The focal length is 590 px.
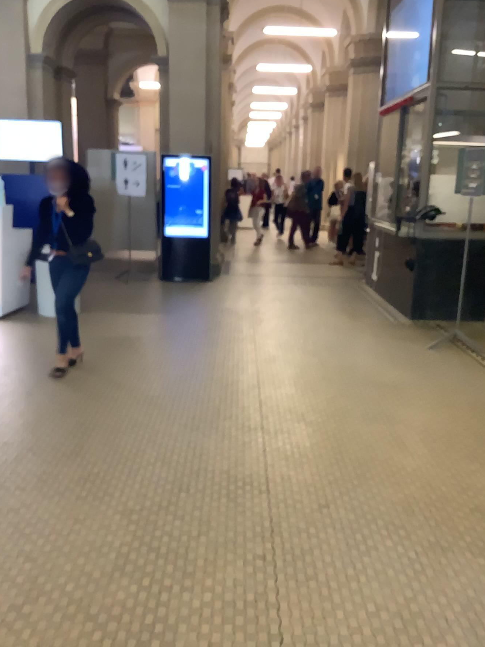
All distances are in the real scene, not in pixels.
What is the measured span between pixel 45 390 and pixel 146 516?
1807mm

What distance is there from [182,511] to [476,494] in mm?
1435

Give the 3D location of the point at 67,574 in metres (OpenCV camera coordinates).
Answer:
(-0.67, 0.95, 2.28)

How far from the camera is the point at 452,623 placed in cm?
208

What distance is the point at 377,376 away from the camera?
15.0 feet

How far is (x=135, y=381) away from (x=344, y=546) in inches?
90.5

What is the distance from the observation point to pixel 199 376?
4.52 meters

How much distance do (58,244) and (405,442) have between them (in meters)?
2.86

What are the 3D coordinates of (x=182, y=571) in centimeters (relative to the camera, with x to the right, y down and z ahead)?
(-23, 96, 231)

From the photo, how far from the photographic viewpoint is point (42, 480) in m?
2.95

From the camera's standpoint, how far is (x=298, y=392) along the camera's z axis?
4231mm

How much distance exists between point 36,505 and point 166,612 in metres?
0.94

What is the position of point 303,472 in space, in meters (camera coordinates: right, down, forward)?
(0.32, 0.78, 3.11)

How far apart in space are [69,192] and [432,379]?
3082 mm

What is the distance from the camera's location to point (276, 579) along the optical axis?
7.47 ft

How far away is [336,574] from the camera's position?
232 cm

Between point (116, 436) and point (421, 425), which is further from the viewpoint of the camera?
point (421, 425)

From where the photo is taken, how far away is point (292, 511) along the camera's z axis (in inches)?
108

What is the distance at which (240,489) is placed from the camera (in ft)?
9.61
